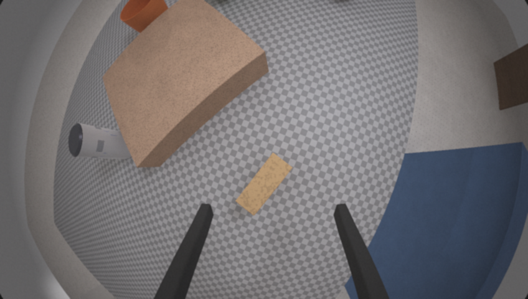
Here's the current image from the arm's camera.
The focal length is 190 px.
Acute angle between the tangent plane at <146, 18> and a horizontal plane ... 86°
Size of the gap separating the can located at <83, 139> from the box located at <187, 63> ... 2.0 cm
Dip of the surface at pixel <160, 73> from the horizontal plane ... 0°
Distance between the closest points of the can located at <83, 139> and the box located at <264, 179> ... 23.9 cm
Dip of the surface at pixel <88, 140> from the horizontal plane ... 90°
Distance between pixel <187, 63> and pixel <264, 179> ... 19.9 cm
